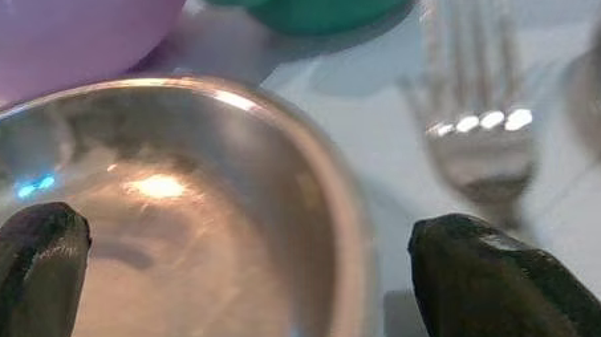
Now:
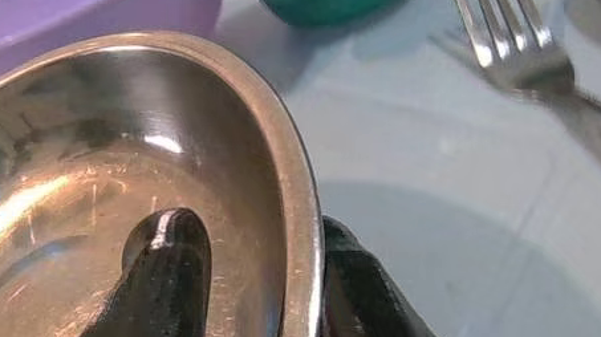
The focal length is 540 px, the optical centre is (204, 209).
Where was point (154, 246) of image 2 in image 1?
moved
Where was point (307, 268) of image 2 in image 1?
moved
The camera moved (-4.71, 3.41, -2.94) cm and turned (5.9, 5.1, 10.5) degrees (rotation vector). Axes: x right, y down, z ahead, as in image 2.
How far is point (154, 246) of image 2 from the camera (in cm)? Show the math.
Match in image 1: it moved, so can't triangulate
Estimated depth: about 8.5 cm
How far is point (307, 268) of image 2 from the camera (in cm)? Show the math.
Match in image 1: it moved, so can't triangulate
Estimated depth: about 7.2 cm
